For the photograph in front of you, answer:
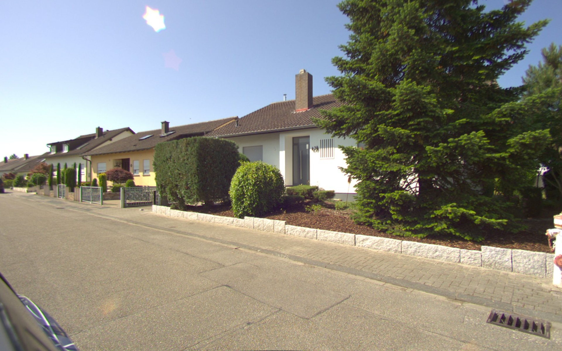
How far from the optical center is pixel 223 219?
31.0ft

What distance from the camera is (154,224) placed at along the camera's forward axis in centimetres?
979

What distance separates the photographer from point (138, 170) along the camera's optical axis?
85.3 ft

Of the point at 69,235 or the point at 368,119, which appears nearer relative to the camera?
the point at 368,119

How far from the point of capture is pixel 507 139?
5.95 meters

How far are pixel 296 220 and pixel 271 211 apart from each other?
5.19 feet

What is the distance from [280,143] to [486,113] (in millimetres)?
9192

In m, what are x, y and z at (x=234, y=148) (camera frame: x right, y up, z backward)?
(-1.74, 1.02, -11.95)

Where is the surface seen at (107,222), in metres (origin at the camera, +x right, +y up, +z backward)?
(-6.26, -1.71, -10.81)

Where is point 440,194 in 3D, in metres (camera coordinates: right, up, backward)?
(3.63, -0.43, -6.50)

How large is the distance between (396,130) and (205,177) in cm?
704

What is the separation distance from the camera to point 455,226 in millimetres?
5830

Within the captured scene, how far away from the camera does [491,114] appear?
597 centimetres

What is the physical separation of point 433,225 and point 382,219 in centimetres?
114

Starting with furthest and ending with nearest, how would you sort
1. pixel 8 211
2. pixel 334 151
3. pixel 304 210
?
pixel 8 211 → pixel 334 151 → pixel 304 210

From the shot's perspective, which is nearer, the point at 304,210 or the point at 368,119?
the point at 368,119

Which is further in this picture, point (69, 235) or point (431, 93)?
point (69, 235)

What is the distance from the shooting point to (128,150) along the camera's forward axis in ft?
82.8

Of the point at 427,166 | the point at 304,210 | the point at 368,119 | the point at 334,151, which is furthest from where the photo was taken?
the point at 334,151

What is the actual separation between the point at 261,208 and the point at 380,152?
443cm

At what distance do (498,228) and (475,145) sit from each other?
2546 millimetres

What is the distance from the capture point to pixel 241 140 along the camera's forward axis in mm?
16585

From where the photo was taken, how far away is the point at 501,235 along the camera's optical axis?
5923 mm
